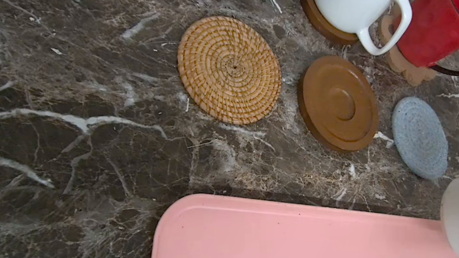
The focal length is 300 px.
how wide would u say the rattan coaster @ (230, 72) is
10.7 cm wide.

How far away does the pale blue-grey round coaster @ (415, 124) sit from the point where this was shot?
It's 40.3 cm away.

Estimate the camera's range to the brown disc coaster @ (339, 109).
Roughly 34.3 cm from the viewpoint.

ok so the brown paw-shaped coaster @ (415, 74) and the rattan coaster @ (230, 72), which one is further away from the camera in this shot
The brown paw-shaped coaster is the farther one.

